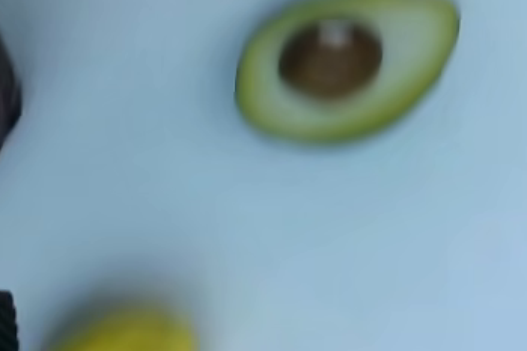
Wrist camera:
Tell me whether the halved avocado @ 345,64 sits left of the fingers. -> No
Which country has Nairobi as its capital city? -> Nairobi is the capital city of Kenya.
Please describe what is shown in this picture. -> The picture is a blurry close view of a pale blue surface with food-like items on it and dark objects partly visible at the left edge.
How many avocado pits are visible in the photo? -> One.
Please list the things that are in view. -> A halved avocado, a yellow object, dark objects at the left edge, and a pale blue surface.
